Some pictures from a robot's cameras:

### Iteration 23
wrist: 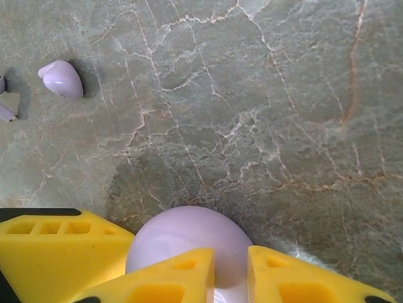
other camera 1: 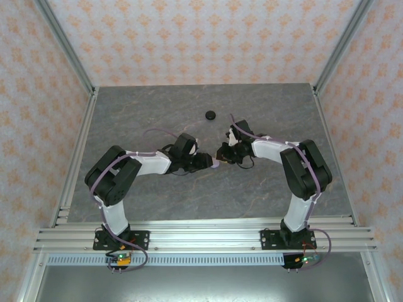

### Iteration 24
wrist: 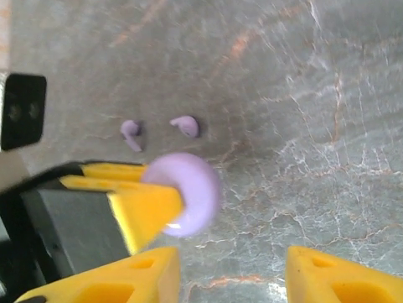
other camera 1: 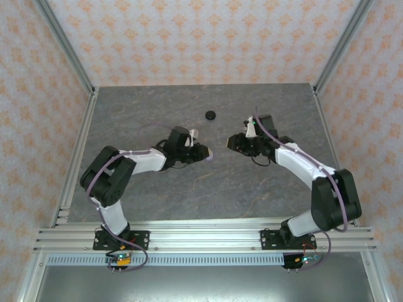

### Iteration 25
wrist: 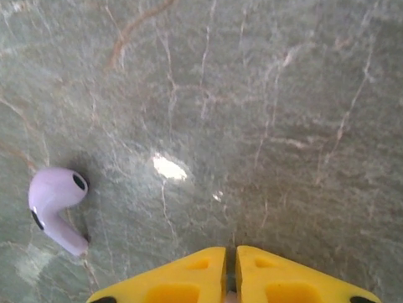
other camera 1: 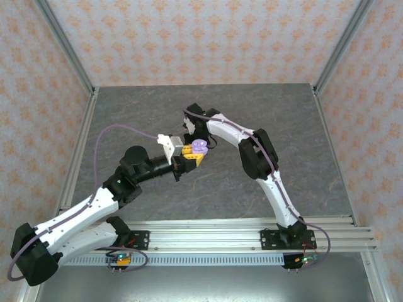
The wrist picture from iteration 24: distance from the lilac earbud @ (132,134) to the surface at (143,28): 10.5 cm.
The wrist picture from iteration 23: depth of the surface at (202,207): 12.0 cm.
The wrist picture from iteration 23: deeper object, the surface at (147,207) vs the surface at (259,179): The surface at (147,207).
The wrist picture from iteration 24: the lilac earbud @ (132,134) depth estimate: 32.7 cm.
